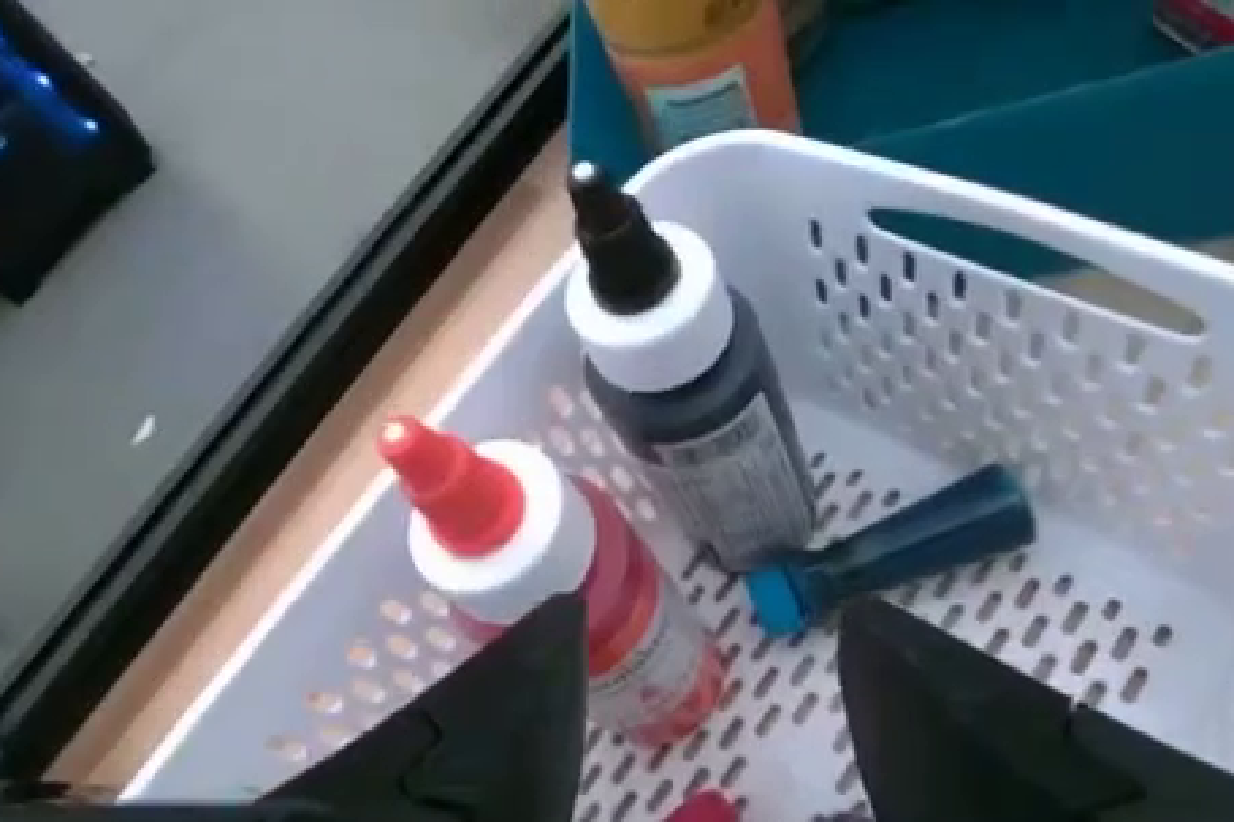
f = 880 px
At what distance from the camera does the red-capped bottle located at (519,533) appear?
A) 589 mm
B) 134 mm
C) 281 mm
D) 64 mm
B
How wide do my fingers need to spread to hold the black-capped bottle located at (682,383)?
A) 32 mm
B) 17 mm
A
